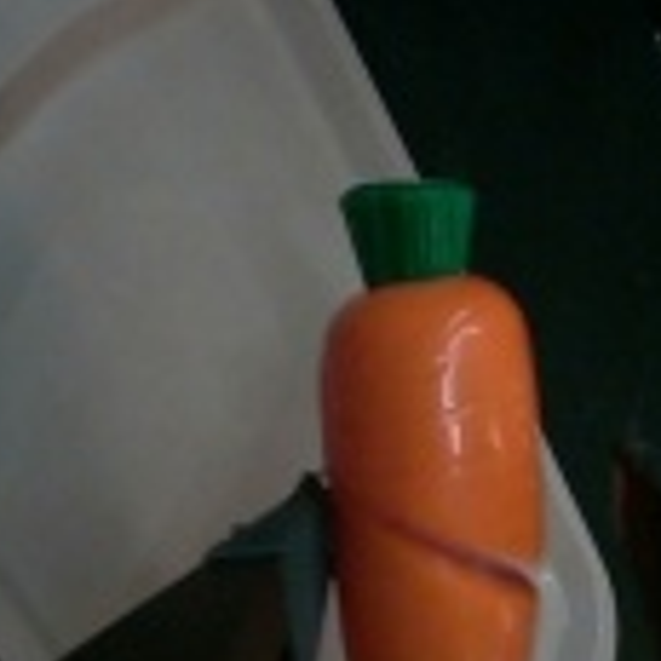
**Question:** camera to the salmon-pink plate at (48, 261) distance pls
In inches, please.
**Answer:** ~8.5 inches.

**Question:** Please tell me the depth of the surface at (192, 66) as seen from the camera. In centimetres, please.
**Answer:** ~25.4 centimetres.

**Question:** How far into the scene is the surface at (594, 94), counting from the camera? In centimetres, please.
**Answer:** ~41.9 centimetres.

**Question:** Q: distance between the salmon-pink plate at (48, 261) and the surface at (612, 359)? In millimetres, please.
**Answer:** ~254 millimetres.

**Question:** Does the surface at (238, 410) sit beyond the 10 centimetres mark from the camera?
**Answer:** Yep.

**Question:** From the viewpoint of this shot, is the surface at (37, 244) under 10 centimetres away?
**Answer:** Nope.

